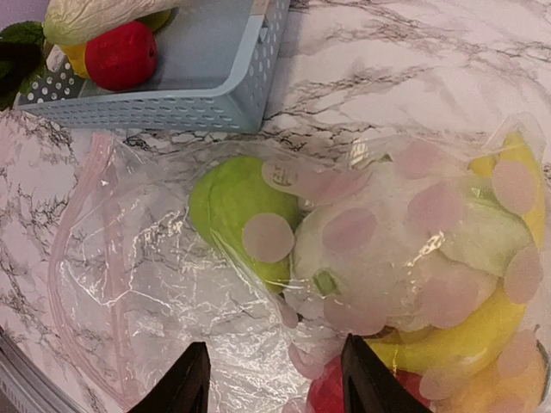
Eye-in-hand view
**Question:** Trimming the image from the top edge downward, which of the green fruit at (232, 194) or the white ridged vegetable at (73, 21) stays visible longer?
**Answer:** the green fruit

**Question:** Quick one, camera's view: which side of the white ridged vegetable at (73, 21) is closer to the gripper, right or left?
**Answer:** right

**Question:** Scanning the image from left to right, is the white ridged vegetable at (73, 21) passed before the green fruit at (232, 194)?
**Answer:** yes

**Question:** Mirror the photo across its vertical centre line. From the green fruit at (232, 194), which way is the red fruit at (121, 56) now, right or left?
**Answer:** right

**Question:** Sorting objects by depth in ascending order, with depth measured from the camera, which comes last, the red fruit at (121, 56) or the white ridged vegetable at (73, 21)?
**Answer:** the red fruit

